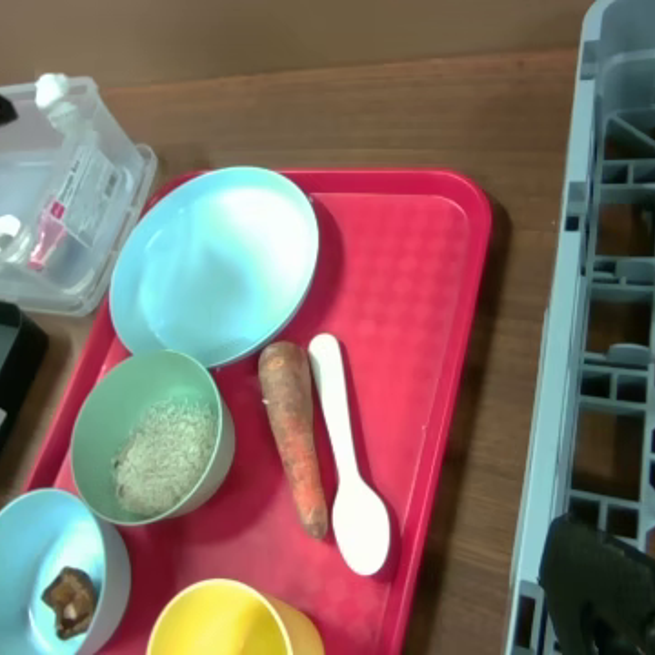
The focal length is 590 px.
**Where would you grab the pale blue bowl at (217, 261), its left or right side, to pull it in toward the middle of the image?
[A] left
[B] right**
[B] right

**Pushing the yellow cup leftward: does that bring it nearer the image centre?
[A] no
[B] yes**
[A] no

